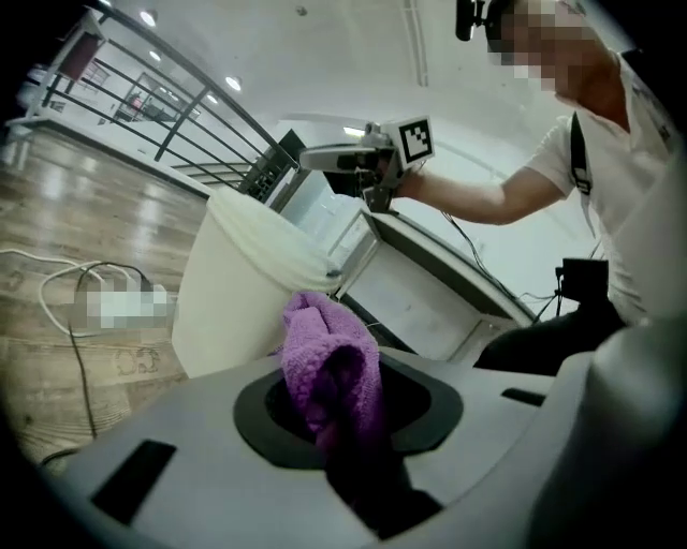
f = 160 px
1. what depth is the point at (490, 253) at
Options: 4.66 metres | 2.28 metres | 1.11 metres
1.11 metres
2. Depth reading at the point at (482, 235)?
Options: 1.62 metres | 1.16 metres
1.16 metres
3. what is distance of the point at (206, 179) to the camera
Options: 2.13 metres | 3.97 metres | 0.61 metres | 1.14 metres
2.13 metres
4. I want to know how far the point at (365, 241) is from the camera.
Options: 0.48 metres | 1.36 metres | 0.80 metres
1.36 metres
